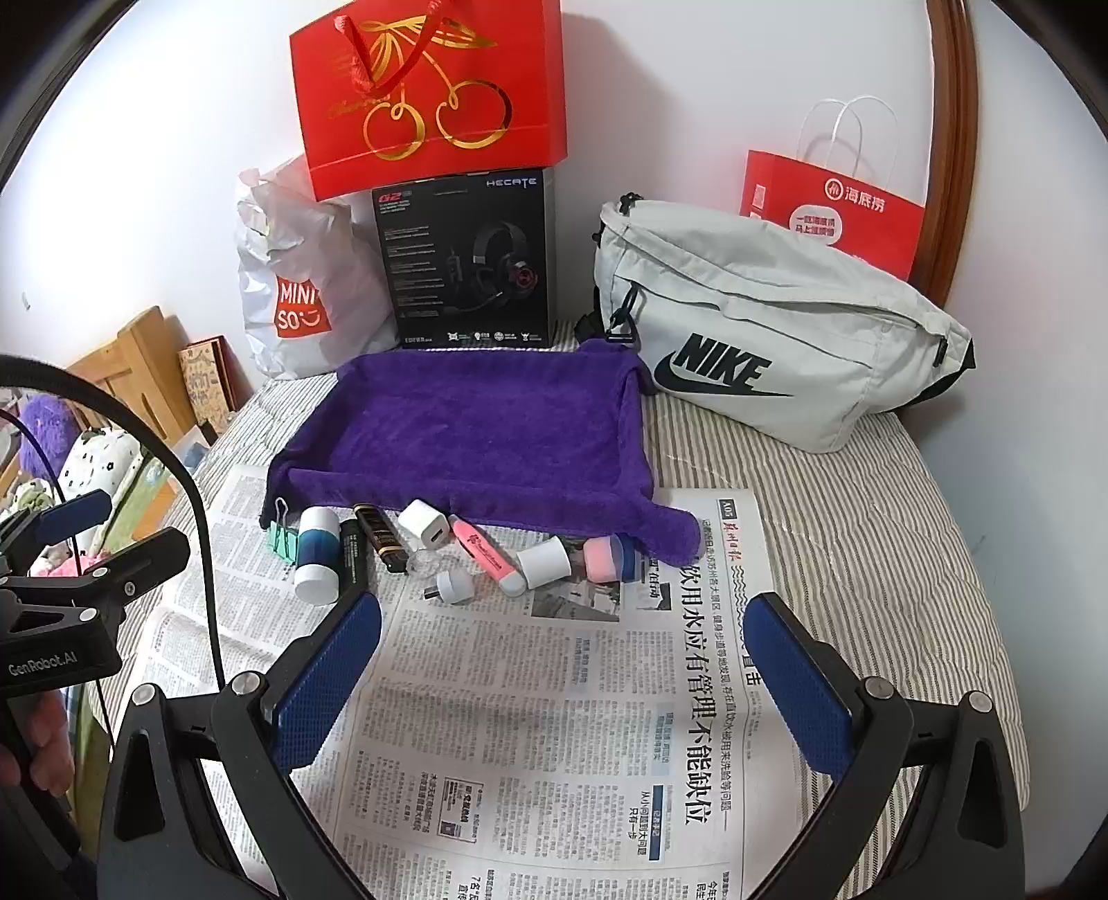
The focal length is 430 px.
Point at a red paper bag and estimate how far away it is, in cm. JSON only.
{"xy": [856, 217], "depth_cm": 34.2}
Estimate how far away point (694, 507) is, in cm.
33.6
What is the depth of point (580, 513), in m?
0.308
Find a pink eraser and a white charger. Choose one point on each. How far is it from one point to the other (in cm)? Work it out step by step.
Pink eraser: at (602, 570), depth ~ 28.8 cm
White charger: at (421, 520), depth ~ 30.8 cm
Gap across the image ~ 13.7 cm
Depth gap = 30.8 - 28.8 = 2.0 cm
Total distance = sqrt(gap across the image**2 + depth gap**2) = sqrt(13.7**2 + 2.0**2) = 13.8 cm
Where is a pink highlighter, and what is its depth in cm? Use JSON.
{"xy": [471, 538], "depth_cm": 31.2}
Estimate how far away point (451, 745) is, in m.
0.211
